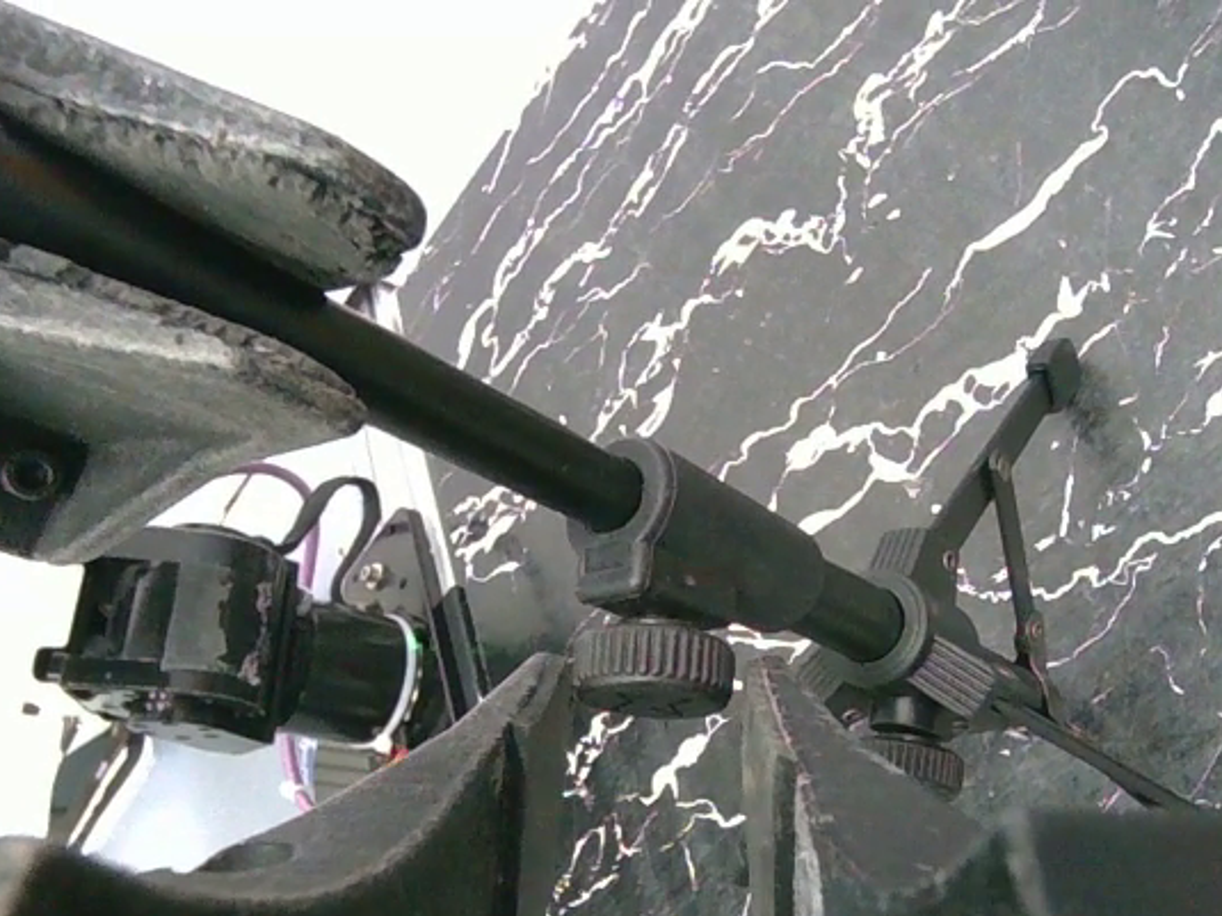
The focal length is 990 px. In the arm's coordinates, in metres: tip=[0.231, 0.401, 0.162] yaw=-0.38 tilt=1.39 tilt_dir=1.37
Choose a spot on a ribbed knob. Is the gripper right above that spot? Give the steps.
Ribbed knob: at (649, 663)
Going straight down, the gripper lands at: (650, 675)
Gap right in the image ≈ 0.013 m
Gap up in the image ≈ -0.003 m
Image right, in the arm's axes = (cos(yaw), sin(yaw)) = (cos(-0.38), sin(-0.38)) = (0.929, -0.371)
Image up, in the arm's axes = (-sin(yaw), cos(yaw)) = (0.371, 0.929)
Move = gap right · image right + gap up · image up = 0.013 · (0.929, -0.371) + (-0.003) · (0.371, 0.929) = (0.011, -0.008) m
Goal = tip + move = (0.231, 0.401) + (0.011, -0.008) = (0.242, 0.393) m
Distance to move = √(0.011² + (-0.008)²) = 0.014 m
Lined up (within 0.02 m)? 0.014 < 0.02, so yes
